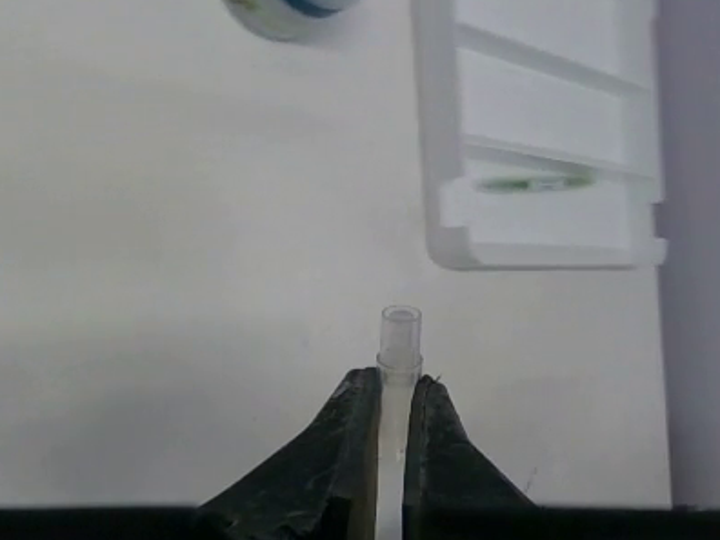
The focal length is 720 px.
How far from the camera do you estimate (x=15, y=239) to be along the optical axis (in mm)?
325

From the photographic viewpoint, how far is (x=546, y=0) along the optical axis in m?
0.59

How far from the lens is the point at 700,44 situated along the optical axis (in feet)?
2.25

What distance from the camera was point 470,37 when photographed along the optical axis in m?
0.51

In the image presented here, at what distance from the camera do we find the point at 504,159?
53.5 cm

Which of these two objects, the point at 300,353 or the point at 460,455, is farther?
the point at 300,353

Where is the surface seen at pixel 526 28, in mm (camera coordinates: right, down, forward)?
(134, -193, 572)

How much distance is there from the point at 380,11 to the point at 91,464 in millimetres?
325

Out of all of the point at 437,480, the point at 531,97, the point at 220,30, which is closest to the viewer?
the point at 437,480

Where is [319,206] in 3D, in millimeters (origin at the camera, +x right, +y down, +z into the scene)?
(-23, -37, 430)

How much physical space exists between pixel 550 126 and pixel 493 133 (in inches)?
2.95

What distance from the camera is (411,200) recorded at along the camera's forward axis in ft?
1.57

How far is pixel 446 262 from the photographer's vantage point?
0.48m

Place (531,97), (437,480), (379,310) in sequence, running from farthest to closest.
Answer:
(531,97)
(379,310)
(437,480)

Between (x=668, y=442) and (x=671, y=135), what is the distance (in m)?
0.31

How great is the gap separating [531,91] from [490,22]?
0.211ft

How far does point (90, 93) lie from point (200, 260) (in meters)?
0.09

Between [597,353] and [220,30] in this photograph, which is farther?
[597,353]

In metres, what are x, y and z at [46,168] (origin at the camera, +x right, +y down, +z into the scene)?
(-0.140, -0.045, 0.336)

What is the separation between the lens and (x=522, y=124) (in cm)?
55.8

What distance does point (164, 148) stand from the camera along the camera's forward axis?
14.69 inches

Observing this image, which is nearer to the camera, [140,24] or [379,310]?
[140,24]

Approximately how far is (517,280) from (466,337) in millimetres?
73
